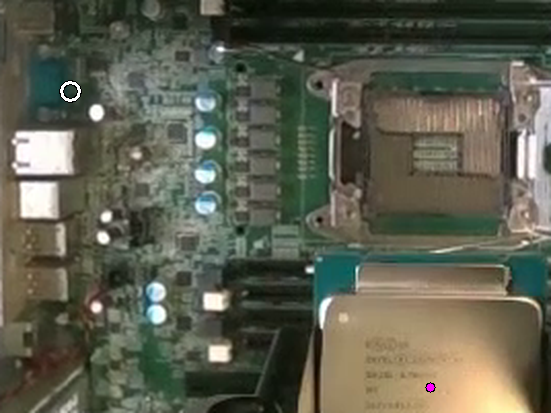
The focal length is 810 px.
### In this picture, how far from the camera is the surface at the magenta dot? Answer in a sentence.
Measured from the camera, the surface at the magenta dot is 142 mm away.

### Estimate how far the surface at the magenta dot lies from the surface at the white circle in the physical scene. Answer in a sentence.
The Euclidean distance from the surface at the white circle to the surface at the magenta dot measures 244 mm.

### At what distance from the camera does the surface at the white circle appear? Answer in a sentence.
The distance from the camera to the surface at the white circle is 344 mm.

